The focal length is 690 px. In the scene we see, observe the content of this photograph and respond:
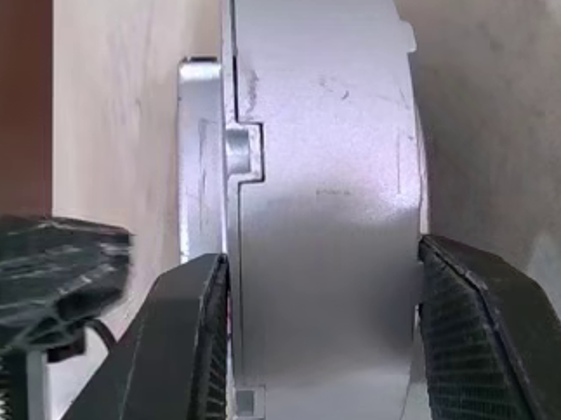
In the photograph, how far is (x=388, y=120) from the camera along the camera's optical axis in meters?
0.09

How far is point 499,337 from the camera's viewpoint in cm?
7.1

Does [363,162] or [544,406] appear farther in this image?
[363,162]

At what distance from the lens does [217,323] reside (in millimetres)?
81

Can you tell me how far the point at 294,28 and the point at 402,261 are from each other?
3.6cm

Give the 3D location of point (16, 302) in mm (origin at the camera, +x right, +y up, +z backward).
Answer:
(-66, -23, -170)

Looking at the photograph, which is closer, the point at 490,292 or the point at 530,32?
the point at 490,292

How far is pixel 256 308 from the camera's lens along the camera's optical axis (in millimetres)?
91

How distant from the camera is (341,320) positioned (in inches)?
3.66

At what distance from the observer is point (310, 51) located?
0.10 m

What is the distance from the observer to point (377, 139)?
0.09m

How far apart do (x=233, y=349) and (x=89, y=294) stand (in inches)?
3.00

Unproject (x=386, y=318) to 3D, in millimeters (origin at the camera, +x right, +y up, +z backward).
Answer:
(14, -15, -93)

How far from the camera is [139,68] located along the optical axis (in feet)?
1.09

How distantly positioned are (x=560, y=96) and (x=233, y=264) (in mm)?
59

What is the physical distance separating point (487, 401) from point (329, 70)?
4.8cm

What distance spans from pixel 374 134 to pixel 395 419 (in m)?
0.04

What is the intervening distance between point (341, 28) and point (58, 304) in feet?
0.33

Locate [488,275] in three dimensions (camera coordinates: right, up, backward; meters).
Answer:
(0.024, -0.007, -0.079)

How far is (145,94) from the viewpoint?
33.0cm
